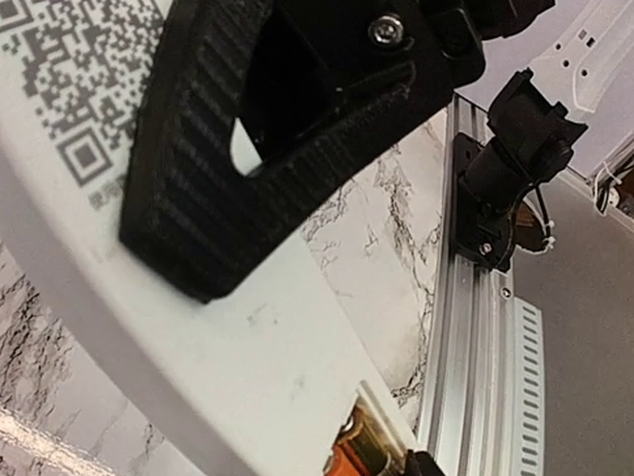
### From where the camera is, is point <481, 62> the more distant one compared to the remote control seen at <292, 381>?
yes

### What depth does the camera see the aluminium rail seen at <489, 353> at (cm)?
34.2 centimetres

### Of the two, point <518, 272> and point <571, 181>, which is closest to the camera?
point <518, 272>

